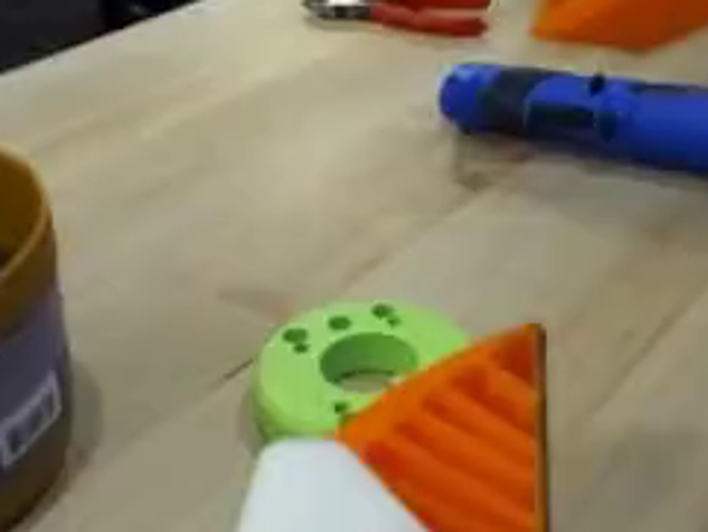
Judging by depth only, is pixel column 74, row 16 nearer to the viewer than pixel column 233, row 404? Return JSON. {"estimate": false}
How far does pixel column 298, row 289 lie from the point of view of this shot? Measure in inches. Return JSON. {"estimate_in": 19.8}
What distance separates pixel column 268, row 42 from pixel column 1, row 92? Measure in inches. Return JSON. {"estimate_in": 6.7}
